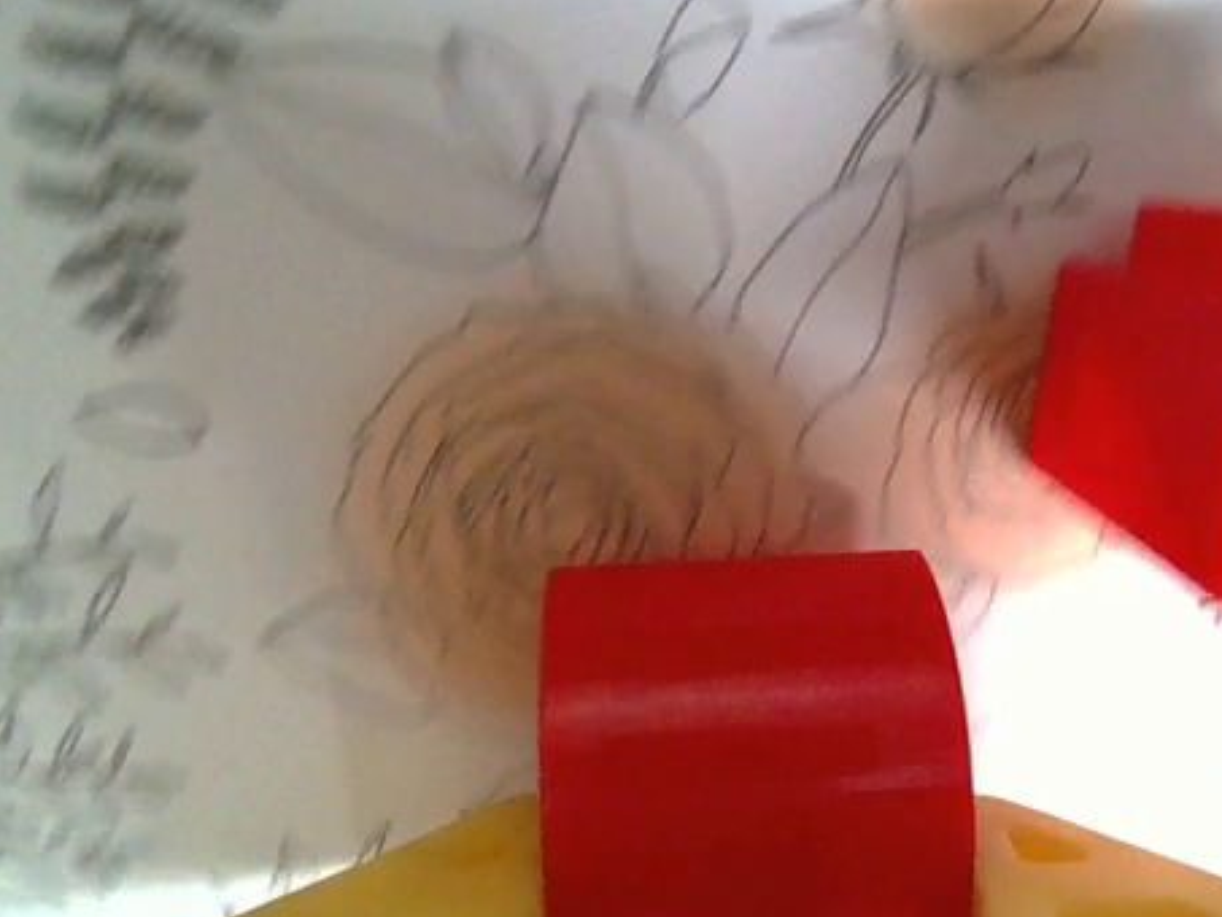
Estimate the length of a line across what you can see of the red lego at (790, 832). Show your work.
Real size ≈ 3.0 cm
Opposite edges: (543, 832), (972, 832)
Size in the image = 972 - 543 = 429 px
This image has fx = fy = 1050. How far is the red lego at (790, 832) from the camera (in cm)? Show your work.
Depth = focal length * real size / size in the image = 1050 * 3.0 / 429 = 7.3 cm
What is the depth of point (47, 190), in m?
0.079
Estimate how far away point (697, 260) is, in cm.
8.6
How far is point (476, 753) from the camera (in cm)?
9.7
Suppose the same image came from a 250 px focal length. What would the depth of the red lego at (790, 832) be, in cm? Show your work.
Depth = focal length * real size / size in the image = 250 * 3.0 / 429 = 1.7 cm
